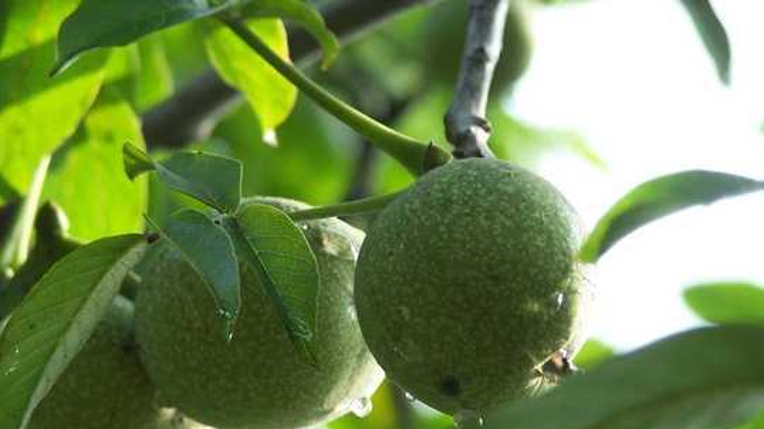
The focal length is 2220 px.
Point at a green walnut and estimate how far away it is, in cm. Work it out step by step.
Pixel: (472, 284)
Edge pixels: (435, 406), (514, 165)
Size in pixels = sqrt((514 - 435)**2 + (406 - 165)**2) = 254 px
Physical size ~ 4.7 cm
Depth = focal length * physical size / size in pixels = 2220 * 4.7 / 254 = 41.1 cm
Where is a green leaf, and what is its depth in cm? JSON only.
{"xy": [53, 334], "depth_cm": 43.4}
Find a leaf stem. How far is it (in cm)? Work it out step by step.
Pixel: (347, 114)
Edge pixels: (222, 20), (438, 165)
Size in pixels = sqrt((438 - 222)**2 + (165 - 20)**2) = 260 px
Physical size ~ 5.3 cm
Depth = focal length * physical size / size in pixels = 2220 * 5.3 / 260 = 45.3 cm
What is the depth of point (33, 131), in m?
0.507
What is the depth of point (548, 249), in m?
0.408
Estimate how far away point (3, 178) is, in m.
0.515
